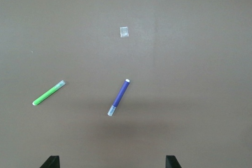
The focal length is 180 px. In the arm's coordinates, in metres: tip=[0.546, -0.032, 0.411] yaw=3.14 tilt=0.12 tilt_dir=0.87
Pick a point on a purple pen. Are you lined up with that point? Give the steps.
Purple pen: at (119, 97)
Where the gripper would land: (131, 86)
Offset right in the picture ≈ -0.040 m
Offset up in the picture ≈ -0.033 m
Picture right, in the arm's axes = (cos(yaw), sin(yaw)) = (cos(3.14), sin(3.14)) = (-1.000, 0.002)
Picture up, in the arm's axes = (-sin(yaw), cos(yaw)) = (-0.002, -1.000)
Move = offset right · picture right + offset up · picture up = -0.040 · (-1.000, 0.002) + (-0.033) · (-0.002, -1.000) = (0.040, 0.033) m
Goal = tip + move = (0.546, -0.032) + (0.040, 0.033) = (0.586, 0.001) m
Length of the move = √(0.040² + 0.033²) = 0.052 m
Lined up (within 0.02 m)? 0.052 ≥ 0.02, so no
